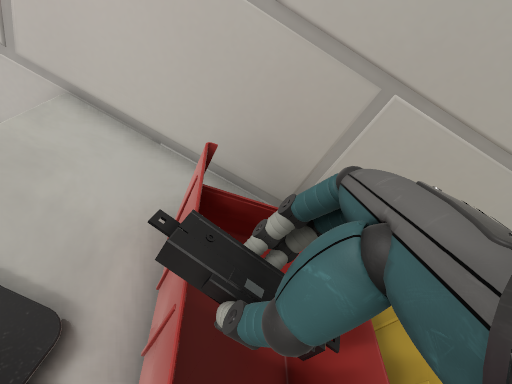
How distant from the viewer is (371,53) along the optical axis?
29.9cm

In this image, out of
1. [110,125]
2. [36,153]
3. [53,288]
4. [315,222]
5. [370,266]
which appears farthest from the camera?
[110,125]

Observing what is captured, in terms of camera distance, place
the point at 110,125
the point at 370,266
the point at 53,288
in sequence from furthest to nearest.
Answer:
1. the point at 110,125
2. the point at 53,288
3. the point at 370,266

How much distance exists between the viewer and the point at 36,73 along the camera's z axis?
413mm

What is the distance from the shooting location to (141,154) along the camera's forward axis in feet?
1.315

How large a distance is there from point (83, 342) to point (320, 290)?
0.246 m

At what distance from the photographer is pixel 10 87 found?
1.438 feet

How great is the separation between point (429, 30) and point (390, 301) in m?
0.306

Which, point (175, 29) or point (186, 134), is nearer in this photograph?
point (175, 29)

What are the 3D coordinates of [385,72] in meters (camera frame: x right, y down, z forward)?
(0.137, -0.127, 0.308)

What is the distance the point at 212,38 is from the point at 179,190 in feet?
0.621

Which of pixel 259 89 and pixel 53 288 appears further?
pixel 259 89

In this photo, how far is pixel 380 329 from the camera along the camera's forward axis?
297 millimetres

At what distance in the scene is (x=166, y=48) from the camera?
347 mm

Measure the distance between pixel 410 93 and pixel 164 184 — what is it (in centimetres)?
31.2

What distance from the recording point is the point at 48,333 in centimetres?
21.8

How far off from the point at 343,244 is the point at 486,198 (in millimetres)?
395

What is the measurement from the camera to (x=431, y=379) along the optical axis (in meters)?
0.228

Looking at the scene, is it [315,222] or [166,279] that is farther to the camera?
[166,279]

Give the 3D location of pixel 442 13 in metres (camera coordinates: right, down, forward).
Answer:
(0.171, -0.163, 0.267)

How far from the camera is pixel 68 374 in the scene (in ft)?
0.728

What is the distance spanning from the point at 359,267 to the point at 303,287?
0.055 ft

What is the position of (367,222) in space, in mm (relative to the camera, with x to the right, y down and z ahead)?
(32, 9, 82)
